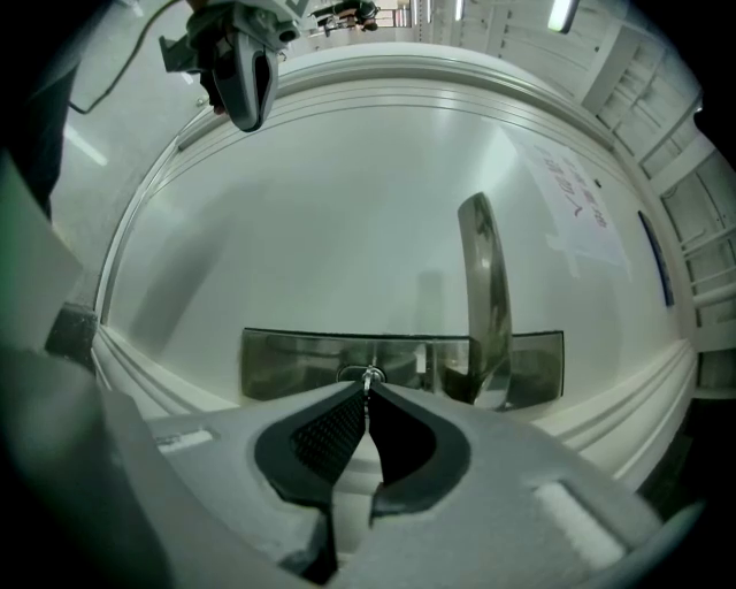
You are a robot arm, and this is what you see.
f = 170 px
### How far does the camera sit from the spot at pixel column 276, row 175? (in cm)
Approx. 21.7 centimetres.

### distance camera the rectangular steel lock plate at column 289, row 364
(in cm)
Approx. 13.9 centimetres.

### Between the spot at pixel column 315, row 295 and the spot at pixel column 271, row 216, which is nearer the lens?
The spot at pixel column 315, row 295.

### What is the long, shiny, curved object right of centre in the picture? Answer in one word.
Handle

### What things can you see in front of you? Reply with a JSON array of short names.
["white door", "door handle", "metal lock plate", "key", "paper sign", "gripper", "ceiling lights"]

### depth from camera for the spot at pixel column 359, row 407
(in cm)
Approx. 9.0 centimetres.

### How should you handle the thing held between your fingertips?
Grip it firmly, line it up straight with the lock, and turn it gently without forcing it.

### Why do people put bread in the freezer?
Freezing bread slows mould and staling, so it keeps for much longer.

